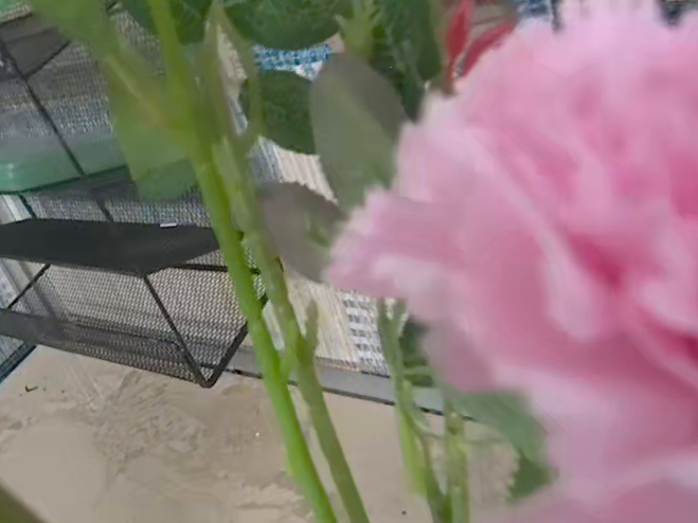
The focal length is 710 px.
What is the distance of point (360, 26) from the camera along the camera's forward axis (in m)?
0.156

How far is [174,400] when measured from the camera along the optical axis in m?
0.659

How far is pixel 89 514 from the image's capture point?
0.573 meters

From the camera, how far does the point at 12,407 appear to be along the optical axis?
72.9 centimetres

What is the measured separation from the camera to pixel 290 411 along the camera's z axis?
17.2 cm
